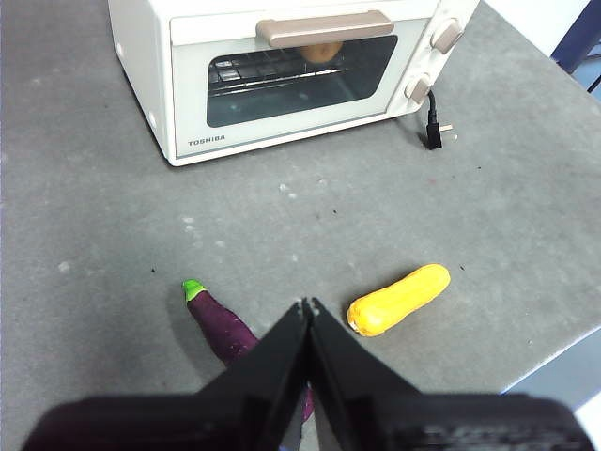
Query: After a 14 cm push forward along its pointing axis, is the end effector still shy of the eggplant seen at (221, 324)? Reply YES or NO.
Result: YES.
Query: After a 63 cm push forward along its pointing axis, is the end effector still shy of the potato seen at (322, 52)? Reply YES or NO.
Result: NO.
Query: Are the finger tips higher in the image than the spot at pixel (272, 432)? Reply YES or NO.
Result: YES.
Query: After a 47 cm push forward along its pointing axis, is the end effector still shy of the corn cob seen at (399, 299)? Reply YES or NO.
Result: NO.
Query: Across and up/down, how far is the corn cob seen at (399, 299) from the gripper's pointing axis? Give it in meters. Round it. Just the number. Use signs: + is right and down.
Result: [+0.09, +0.15]
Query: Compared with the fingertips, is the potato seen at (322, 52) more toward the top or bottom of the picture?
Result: Top.
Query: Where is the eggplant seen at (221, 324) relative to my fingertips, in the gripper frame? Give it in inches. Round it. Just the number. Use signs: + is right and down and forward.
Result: [-3, +6, +9]
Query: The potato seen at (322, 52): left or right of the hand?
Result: right
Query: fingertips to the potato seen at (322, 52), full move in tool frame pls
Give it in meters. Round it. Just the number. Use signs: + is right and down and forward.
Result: [+0.01, -0.08, +0.37]
